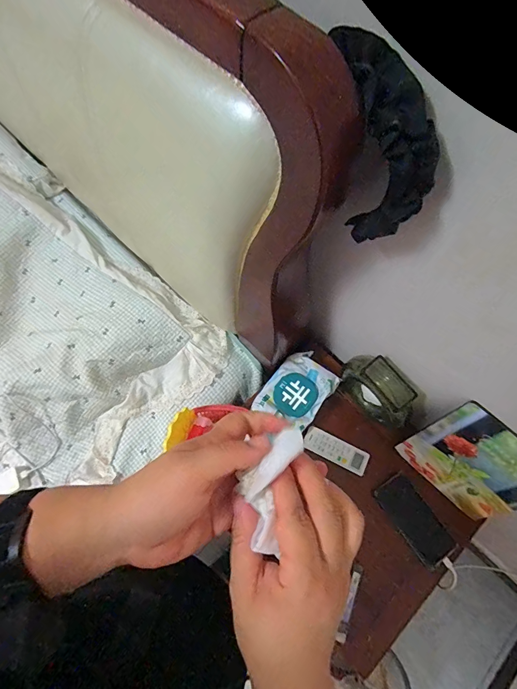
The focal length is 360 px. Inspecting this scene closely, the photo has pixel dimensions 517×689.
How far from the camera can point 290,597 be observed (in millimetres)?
209

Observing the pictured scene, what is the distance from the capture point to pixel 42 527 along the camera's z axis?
22.8cm

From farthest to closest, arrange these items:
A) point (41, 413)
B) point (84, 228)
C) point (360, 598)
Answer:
1. point (84, 228)
2. point (41, 413)
3. point (360, 598)

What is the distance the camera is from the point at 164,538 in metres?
0.233

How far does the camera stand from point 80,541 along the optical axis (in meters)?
0.228

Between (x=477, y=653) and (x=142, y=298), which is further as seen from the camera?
(x=477, y=653)

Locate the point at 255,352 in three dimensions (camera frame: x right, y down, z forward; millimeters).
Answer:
(-7, 19, 845)

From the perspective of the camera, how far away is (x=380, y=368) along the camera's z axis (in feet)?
2.284

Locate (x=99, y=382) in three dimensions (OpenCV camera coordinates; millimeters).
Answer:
(-329, 79, 752)

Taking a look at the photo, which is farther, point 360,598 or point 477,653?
point 477,653

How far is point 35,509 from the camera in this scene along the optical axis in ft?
0.775

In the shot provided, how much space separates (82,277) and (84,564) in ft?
2.387

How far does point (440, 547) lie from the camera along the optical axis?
28.21 inches

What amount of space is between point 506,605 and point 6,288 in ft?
5.653

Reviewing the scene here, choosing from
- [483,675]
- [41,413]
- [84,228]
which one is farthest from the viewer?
[483,675]

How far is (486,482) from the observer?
2.155ft

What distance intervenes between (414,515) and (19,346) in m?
0.918

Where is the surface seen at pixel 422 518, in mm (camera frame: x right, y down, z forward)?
(331, 352, 736)

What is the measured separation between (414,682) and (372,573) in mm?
813

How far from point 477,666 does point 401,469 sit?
0.915 metres

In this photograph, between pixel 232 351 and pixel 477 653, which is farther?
pixel 477 653

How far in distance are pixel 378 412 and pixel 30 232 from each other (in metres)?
0.888

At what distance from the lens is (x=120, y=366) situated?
756 mm
